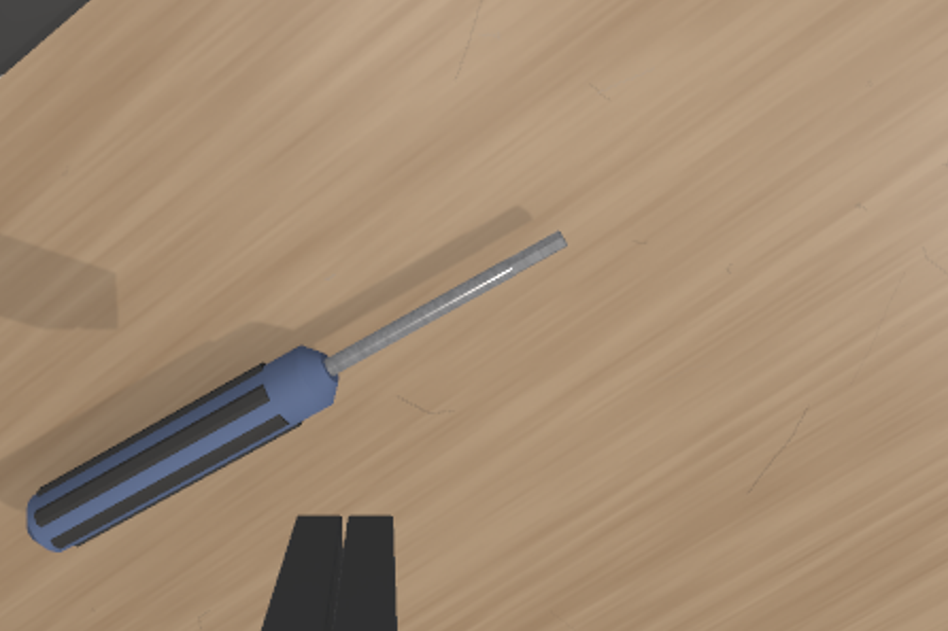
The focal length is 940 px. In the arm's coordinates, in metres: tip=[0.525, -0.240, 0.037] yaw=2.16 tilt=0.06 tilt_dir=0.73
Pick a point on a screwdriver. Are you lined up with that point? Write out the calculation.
Screwdriver: at (228, 423)
Where the gripper would land: (364, 377)
Offset right in the picture ≈ -0.022 m
Offset up in the picture ≈ -0.002 m
Picture right, in the arm's axes = (cos(yaw), sin(yaw)) = (cos(2.16), sin(2.16)) = (-0.556, 0.831)
Picture up, in the arm's axes = (-sin(yaw), cos(yaw)) = (-0.831, -0.556)
Move = offset right × picture right + offset up × picture up = -0.022 × (-0.556, 0.831) + (-0.002) × (-0.831, -0.556) = (0.014, -0.017) m
New position = tip + move = (0.525, -0.240) + (0.014, -0.017) = (0.539, -0.257) m
Length of the move = √(0.014² + (-0.017)²) = 0.022 m
Lined up (within 0.02 m)? 0.022 ≥ 0.02, so no
